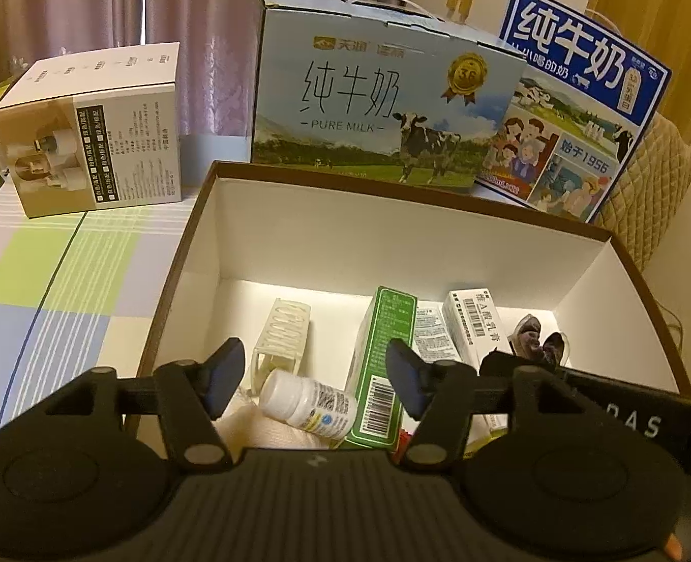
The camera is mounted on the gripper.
**Question:** Depth order question: does the cream cloth at <266, 425> come after the brown-rimmed white storage box at <326, 241> going away from the camera?
A: No B: Yes
**Answer:** A

**Question:** Is the cream rack at <283, 337> further back in the scene than the small white pill bottle at <308, 404>?
A: No B: Yes
**Answer:** B

**Question:** how far between the small white pill bottle at <308, 404> and the brown-rimmed white storage box at <326, 241>
A: 251 millimetres B: 132 millimetres
**Answer:** B

**Question:** What's the distance from my viewpoint to the white ointment box at <471, 328>?
A: 299 millimetres B: 698 millimetres C: 457 millimetres
**Answer:** A

**Question:** Check whether the distance from the camera to the checked tablecloth at <46, 287> is below 400 millimetres.
A: Yes B: No
**Answer:** A

**Question:** The white product box at <92, 129> — depth?
A: 259 millimetres B: 431 millimetres C: 1195 millimetres D: 718 millimetres
**Answer:** A

